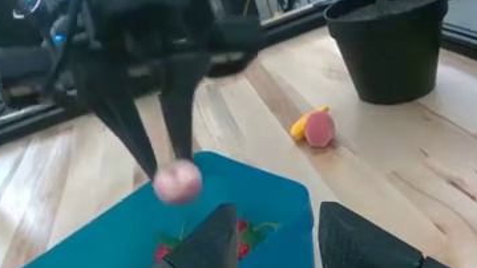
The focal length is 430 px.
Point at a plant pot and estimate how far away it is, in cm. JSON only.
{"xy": [388, 43], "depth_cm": 40.9}
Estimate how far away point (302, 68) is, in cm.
61.6
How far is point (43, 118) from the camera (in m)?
0.720
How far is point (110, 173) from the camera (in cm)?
50.9
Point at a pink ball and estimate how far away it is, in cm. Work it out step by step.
Location: (320, 128)
Edges: (319, 112), (319, 146)
Apparent span = 146 - 112 = 34 px
True span ≈ 3.4 cm
Distance from the camera = focal length * true span / apparent span = 430 * 3.4 / 34 = 43.0 cm
